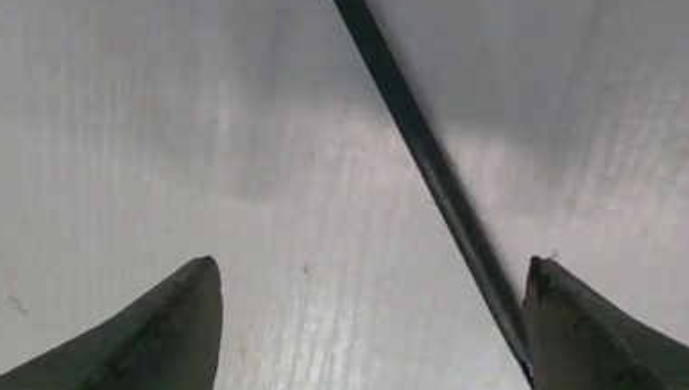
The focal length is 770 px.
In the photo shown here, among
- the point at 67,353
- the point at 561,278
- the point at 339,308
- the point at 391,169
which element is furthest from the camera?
the point at 339,308

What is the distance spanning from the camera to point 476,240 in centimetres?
16.3

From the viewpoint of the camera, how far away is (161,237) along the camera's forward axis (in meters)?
0.17

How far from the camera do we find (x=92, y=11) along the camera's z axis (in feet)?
0.48

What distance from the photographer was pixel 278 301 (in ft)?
0.59

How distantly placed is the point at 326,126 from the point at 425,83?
0.86 inches

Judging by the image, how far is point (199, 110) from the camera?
156mm

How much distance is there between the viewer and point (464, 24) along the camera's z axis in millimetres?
139

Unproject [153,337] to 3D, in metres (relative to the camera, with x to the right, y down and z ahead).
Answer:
(-0.026, 0.019, 0.105)

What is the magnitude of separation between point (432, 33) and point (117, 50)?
0.200 feet

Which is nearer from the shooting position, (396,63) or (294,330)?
(396,63)

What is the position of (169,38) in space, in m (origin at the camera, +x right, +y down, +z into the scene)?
(-0.033, -0.030, 0.148)

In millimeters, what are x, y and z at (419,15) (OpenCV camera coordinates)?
(14, -33, 139)

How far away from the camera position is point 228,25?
0.14 metres

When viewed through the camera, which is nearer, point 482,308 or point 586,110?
point 586,110

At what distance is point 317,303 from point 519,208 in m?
0.05

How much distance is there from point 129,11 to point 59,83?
0.02m

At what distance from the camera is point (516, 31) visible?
13.9 centimetres

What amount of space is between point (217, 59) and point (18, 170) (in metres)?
0.05

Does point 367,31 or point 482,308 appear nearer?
point 367,31

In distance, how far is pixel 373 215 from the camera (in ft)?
0.54

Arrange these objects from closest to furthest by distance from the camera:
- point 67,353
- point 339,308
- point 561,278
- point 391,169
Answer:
point 67,353 < point 561,278 < point 391,169 < point 339,308

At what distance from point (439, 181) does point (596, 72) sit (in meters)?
0.04
